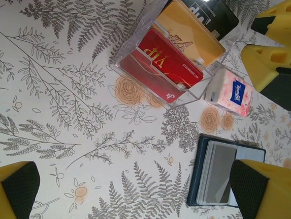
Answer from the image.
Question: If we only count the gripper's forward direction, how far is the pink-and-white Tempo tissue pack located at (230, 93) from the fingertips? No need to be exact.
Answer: 19 centimetres

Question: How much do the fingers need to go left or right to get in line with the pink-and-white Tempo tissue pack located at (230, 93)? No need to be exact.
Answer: right by 14 centimetres

